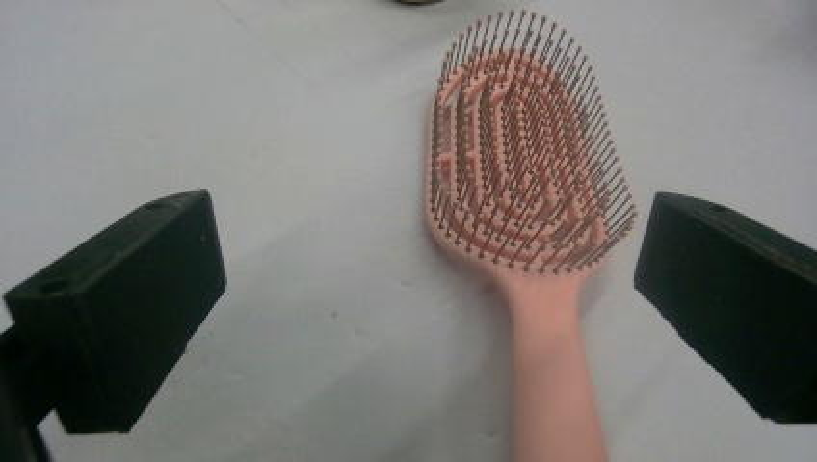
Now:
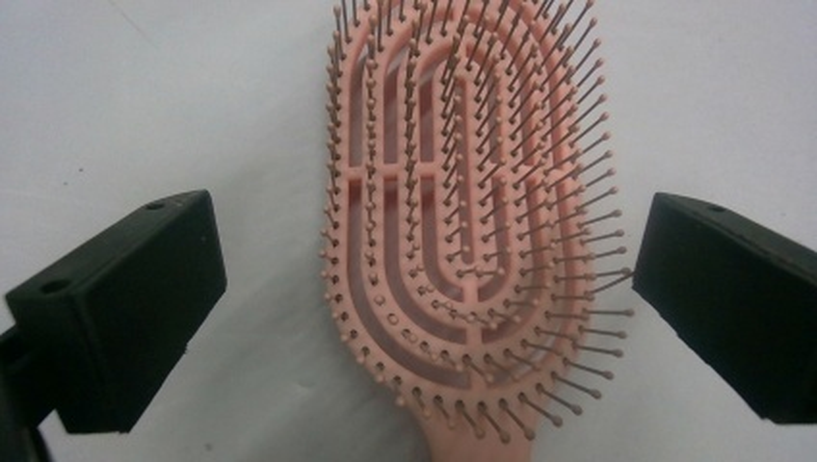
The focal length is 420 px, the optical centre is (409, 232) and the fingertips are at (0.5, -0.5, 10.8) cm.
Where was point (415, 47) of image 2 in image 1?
[484, 92]
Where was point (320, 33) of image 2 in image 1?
[420, 93]
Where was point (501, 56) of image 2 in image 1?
[537, 100]
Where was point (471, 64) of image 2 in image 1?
[519, 102]
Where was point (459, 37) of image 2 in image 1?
[511, 89]
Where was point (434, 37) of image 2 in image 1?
[496, 87]
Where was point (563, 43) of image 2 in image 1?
[576, 99]
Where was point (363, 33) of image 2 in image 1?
[451, 86]
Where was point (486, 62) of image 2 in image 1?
[527, 103]
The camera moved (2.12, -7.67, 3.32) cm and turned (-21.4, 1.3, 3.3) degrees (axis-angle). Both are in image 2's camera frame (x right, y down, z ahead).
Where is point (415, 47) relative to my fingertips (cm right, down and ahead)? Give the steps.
Same point in image 1: (484, 92)
Lens distortion: small
With the camera's turn undone = (484, 92) rotated by (21.4, -1.3, -3.3) degrees = (475, -122)
Shift in y = -122 - 47 = -169 px
Pixels from centre = -122 - 232 = -354 px
Depth = (focal length · move down - pixels from centre · move ahead) / shift = (420 · (-7.67) - (-354) · 3.32) / (-169) = (-3221.4 - (-1175.28)) / (-169) = -2046.12 / (-169) = 12.1 cm
Right of the camera = (x - centre x) · depth / focal length = (415 - 409) · 12.1 / 420 = 0.2 cm
Down from the camera = (y - centre y) · depth / focal length = (47 - 232) · 12.1 / 420 = -5.3 cm
From the fingertips = (right, down, depth) - fingertips = (0.2, -5.3, 12.1) - (0.5, -0.5, 10.8) = (-0.3, -4.8, 1.3) cm
If I closed now, would that point be between the fingertips? no
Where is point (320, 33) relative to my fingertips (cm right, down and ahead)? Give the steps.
Same point in image 1: (420, 93)
Lens distortion: small
With the camera's turn undone = (420, 93) rotated by (21.4, -1.3, -3.3) degrees = (397, -117)
Shift in y = -117 - 33 = -150 px
Pixels from centre = -117 - 232 = -349 px
Depth = (focal length · move down - pixels from centre · move ahead) / shift = (420 · (-7.67) - (-349) · 3.32) / (-150) = (-3221.4 - (-1158.68)) / (-150) = -2062.72 / (-150) = 13.8 cm
Right of the camera = (x - centre x) · depth / focal length = (320 - 409) · 13.8 / 420 = -2.9 cm
Down from the camera = (y - centre y) · depth / focal length = (33 - 232) · 13.8 / 420 = -6.5 cm
From the fingertips = (right, down, depth) - fingertips = (-2.9, -6.5, 13.8) - (0.5, -0.5, 10.8) = (-3.4, -6.0, 3.0) cm
If I closed now, would that point be between the fingertips? no
